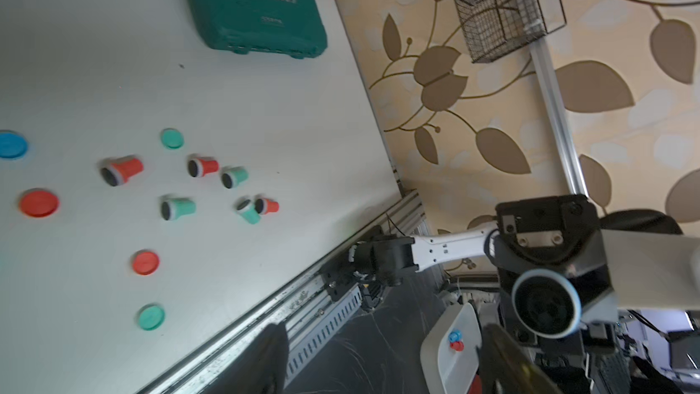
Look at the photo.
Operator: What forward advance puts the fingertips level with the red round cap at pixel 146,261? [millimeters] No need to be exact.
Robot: Around 208 mm forward.
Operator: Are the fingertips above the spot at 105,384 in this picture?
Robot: Yes.
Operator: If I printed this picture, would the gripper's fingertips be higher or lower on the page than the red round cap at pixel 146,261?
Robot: In the picture, the gripper's fingertips appear lower than the red round cap at pixel 146,261.
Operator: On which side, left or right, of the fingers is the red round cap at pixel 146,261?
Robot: It's left for the red round cap at pixel 146,261.
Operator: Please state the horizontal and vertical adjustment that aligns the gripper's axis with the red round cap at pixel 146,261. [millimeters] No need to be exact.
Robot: To line the gripper up with the red round cap at pixel 146,261 in its own frame, it should move 298 mm left and 156 mm down.
